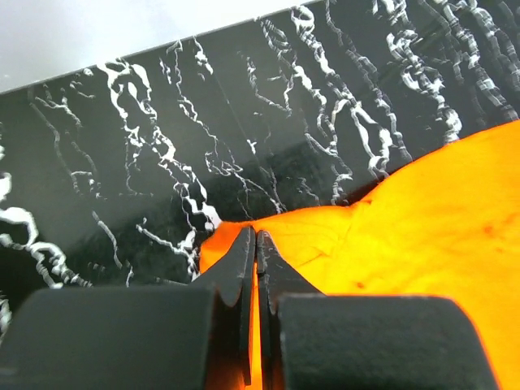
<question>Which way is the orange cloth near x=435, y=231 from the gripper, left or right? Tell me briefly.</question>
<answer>Right, that's it.</answer>
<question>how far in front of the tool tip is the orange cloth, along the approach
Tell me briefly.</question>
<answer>About 11.9cm.</answer>
